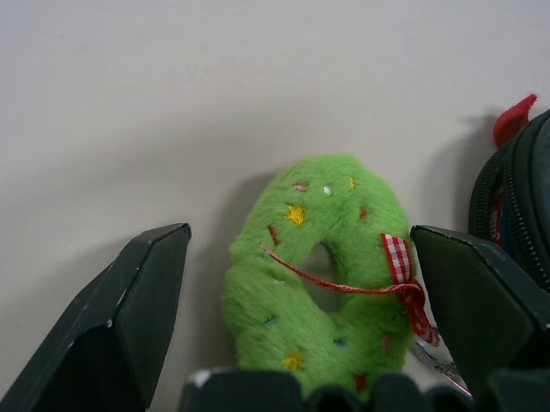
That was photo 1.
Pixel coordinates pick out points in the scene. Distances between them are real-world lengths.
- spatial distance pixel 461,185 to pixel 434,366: 0.073 meters
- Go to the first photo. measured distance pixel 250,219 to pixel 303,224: 0.015 meters
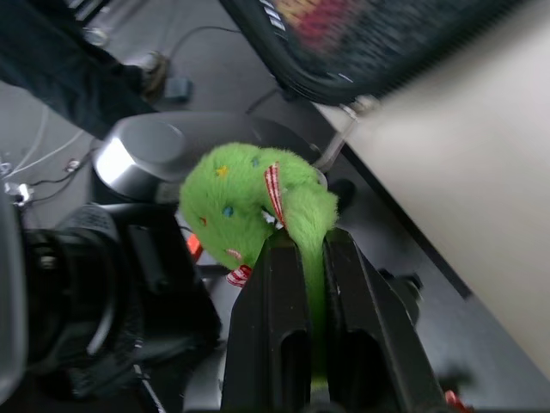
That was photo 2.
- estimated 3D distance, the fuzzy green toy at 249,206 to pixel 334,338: 0.045 meters
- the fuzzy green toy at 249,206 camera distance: 0.097 meters
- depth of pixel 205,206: 0.101 meters
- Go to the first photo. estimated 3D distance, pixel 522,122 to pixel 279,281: 0.129 meters
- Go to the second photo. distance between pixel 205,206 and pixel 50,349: 0.090 meters
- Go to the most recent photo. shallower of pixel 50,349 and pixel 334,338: Pixel 334,338
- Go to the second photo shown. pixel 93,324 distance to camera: 0.138 meters
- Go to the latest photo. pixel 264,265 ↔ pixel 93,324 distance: 0.103 meters
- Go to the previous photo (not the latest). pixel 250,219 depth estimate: 0.099 meters
